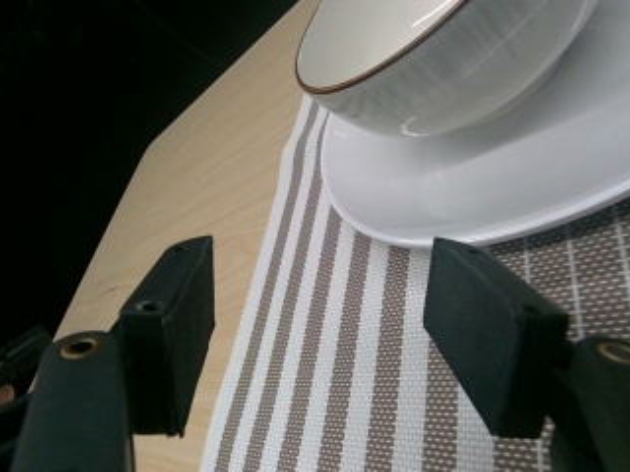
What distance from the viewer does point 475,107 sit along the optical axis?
146 mm

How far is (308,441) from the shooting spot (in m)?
0.174

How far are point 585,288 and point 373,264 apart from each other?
0.279ft

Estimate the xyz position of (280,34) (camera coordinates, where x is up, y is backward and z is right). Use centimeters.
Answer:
(23.2, -48.9, -4.0)

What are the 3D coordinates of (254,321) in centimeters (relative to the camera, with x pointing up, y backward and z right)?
(-4.9, -24.3, -3.5)

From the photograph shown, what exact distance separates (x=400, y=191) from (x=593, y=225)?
0.248 ft

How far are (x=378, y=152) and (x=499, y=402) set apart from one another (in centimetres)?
16.0

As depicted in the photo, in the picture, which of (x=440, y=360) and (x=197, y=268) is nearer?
(x=197, y=268)

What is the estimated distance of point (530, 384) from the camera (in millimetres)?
72

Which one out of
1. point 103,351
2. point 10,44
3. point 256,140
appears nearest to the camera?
point 103,351

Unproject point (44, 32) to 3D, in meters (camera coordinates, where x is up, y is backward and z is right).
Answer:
(0.620, -1.225, -0.822)

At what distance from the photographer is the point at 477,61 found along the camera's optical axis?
0.131 meters

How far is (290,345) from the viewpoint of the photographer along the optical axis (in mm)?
211

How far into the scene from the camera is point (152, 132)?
141.7cm

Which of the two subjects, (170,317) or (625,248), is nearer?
(170,317)

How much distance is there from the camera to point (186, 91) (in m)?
1.531

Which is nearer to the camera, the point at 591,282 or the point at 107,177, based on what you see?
the point at 591,282

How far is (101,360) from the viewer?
6.1 centimetres

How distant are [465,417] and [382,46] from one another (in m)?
0.159

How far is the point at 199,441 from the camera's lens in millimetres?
225

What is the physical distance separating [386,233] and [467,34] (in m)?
0.075

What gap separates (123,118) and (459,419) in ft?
4.789

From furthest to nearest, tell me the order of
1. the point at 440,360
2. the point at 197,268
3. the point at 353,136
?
the point at 353,136 → the point at 440,360 → the point at 197,268
